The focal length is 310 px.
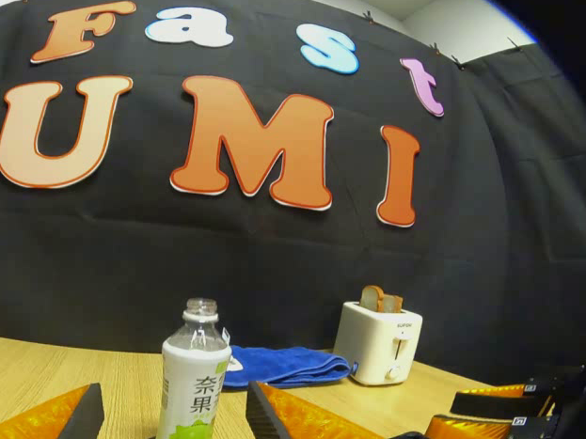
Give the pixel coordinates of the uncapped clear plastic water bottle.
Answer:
(187, 402)

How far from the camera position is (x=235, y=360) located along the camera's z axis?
0.500 m

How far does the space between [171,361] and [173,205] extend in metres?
0.405

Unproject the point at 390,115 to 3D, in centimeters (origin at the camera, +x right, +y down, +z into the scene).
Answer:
(30.8, -33.3, 79.3)

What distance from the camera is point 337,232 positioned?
0.684 metres

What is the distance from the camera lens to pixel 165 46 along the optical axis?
58.1 cm

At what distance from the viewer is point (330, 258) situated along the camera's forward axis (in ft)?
2.213

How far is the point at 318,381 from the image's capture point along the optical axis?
1.587ft

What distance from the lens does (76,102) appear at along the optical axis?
1.549 ft

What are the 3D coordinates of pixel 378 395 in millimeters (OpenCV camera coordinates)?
(199, 346, 466)

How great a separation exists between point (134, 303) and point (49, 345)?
0.719 ft

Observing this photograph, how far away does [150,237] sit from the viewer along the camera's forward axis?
51.3 centimetres

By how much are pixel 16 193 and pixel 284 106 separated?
0.614 meters

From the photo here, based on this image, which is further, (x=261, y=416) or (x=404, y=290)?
(x=404, y=290)

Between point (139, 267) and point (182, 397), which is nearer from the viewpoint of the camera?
point (182, 397)

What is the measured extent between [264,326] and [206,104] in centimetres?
54.7

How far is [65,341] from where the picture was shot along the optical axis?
42.3 centimetres

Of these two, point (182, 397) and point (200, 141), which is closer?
point (182, 397)
